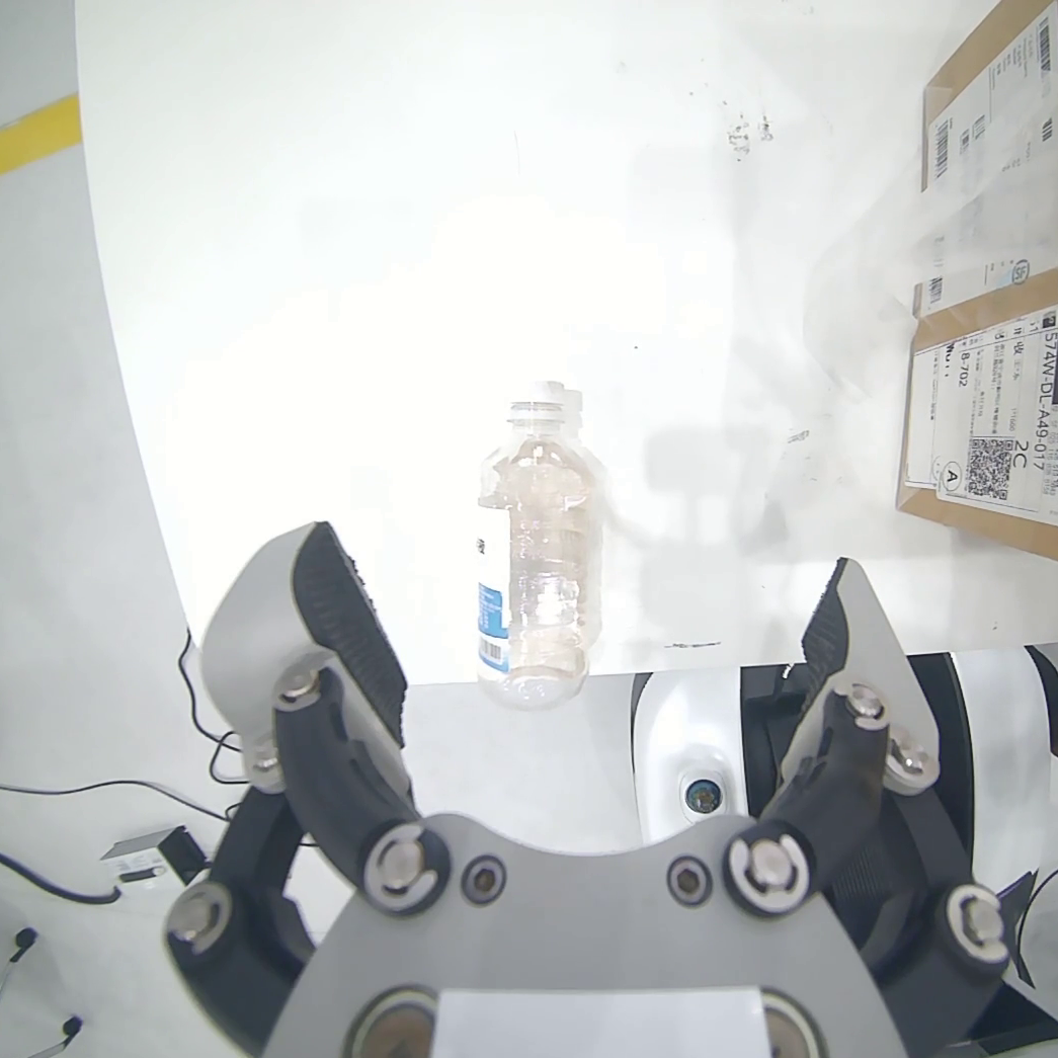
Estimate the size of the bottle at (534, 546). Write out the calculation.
True span ≈ 18.9 cm
Opposite edges: (528, 707), (541, 383)
Apparent span = √((541 - 528)² + (707 - 383)²) = 324 px
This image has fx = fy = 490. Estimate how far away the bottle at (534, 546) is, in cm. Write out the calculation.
Depth = focal length · true span / apparent span = 490 · 18.9 / 324 = 28.6 cm
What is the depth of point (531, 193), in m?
0.269
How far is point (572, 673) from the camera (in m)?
0.277
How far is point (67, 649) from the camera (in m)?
1.075
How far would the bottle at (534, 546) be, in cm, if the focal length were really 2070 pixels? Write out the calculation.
Depth = focal length · true span / apparent span = 2070 · 18.9 / 324 = 120.8 cm
